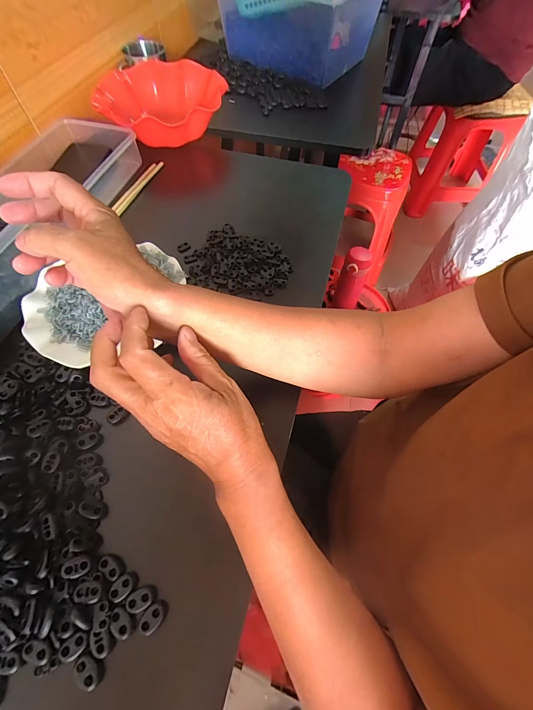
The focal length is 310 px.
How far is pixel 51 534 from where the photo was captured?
254 millimetres

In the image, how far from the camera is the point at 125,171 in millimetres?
574

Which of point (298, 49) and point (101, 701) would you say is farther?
point (298, 49)

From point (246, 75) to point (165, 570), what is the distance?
0.948m

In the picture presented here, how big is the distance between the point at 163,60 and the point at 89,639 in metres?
0.906

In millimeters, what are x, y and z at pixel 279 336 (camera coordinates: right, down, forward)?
(11, -16, 264)

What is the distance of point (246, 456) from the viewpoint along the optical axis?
22.1 centimetres

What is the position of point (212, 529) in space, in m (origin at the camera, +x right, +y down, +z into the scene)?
(-0.047, 0.153, 0.269)

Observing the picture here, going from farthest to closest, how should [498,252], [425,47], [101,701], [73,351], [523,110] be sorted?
[523,110]
[425,47]
[498,252]
[73,351]
[101,701]

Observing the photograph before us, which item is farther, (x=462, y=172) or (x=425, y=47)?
(x=462, y=172)

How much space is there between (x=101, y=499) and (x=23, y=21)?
2.228 ft

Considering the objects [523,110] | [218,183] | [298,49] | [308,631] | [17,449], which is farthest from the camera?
[523,110]

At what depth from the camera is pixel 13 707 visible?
0.222 metres

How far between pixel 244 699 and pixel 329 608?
1.277 ft

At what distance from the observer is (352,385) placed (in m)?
0.295

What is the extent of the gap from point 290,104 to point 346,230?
0.951 meters

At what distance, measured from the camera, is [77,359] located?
1.108 feet

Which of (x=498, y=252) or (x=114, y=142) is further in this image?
(x=498, y=252)

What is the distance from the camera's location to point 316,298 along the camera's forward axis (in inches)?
16.37

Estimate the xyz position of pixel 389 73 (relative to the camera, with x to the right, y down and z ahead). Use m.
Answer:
(0.436, -1.000, 1.097)

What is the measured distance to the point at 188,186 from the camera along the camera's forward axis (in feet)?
1.809

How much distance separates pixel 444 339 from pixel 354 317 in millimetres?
76

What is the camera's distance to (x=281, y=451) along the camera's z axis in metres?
0.474
